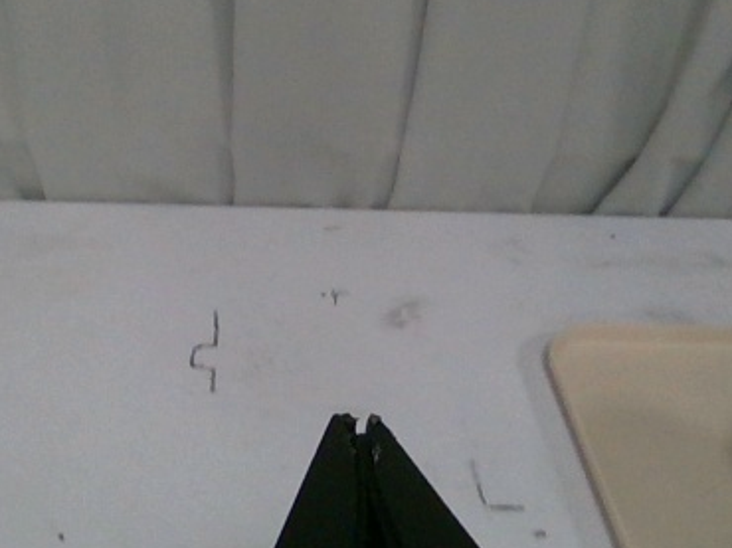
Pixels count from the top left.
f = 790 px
**Question:** What distance is pixel 196,86 from the camera at?
**Answer:** 19.9 inches

**Question:** What's the distance to pixel 535,135 from the camera position?
**Answer:** 21.9 inches

**Question:** Seen from the camera, which is farther off, pixel 713,173 or pixel 171,68?
**Answer:** pixel 713,173

**Question:** How far back from the lens is pixel 250,123?
**Answer:** 20.7 inches

**Question:** Estimate how far from the lens pixel 691,313 is.
**Answer:** 21.1 inches

